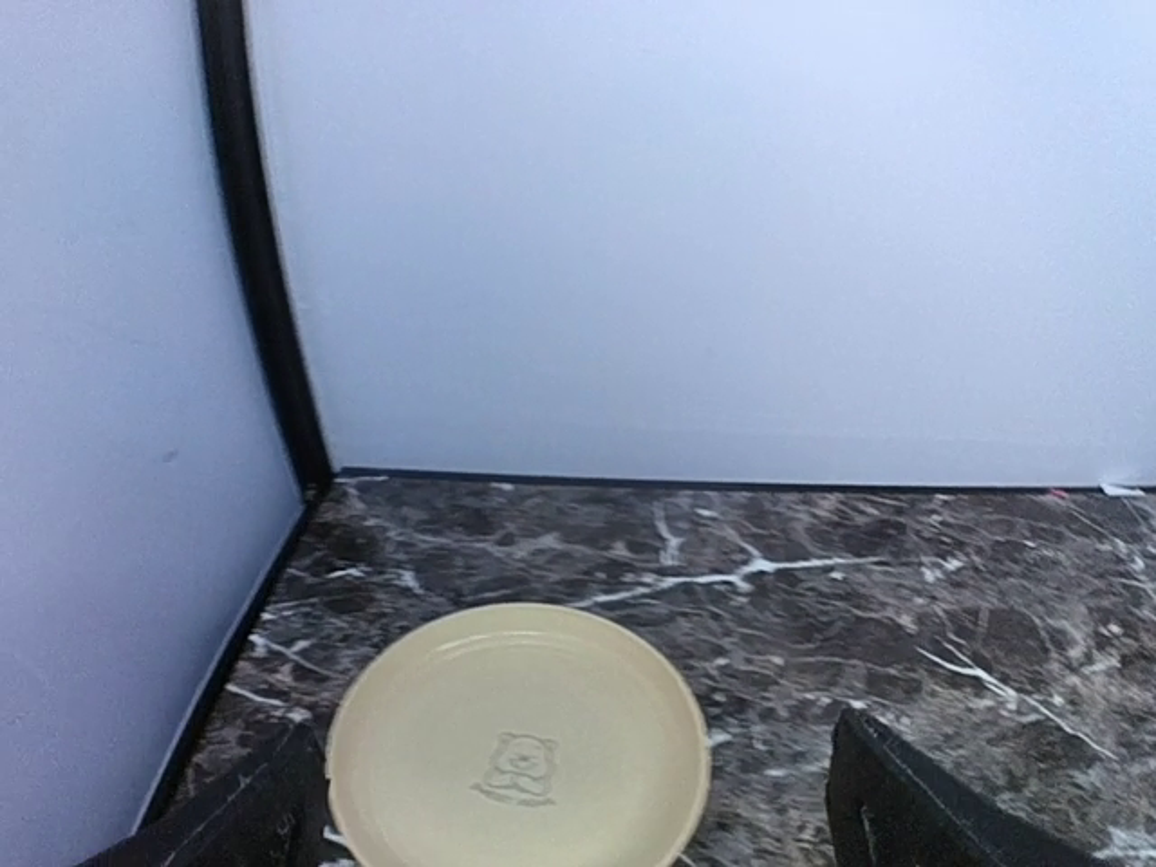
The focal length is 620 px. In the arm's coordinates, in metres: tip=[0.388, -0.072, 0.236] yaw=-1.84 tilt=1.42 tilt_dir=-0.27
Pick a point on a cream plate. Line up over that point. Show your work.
Cream plate: pixel (515, 736)
Going straight down, the gripper lands: below the picture
Offset right in the picture ≈ -0.031 m
Offset up in the picture ≈ 0.131 m
Picture right, in the arm's axes = (cos(yaw), sin(yaw)) = (cos(-1.84), sin(-1.84)) = (-0.266, -0.964)
Picture up, in the arm's axes = (-sin(yaw), cos(yaw)) = (0.964, -0.266)
Move = offset right * picture right + offset up * picture up = -0.031 * (-0.266, -0.964) + 0.131 * (0.964, -0.266) = (0.135, -0.005) m
Goal = tip + move = (0.388, -0.072) + (0.135, -0.005) = (0.523, -0.077) m
Length of the move = sqrt(0.135^2 + (-0.005)^2) = 0.135 m
Lined up before moving (within 0.02 m)? 0.135 >= 0.02, so no
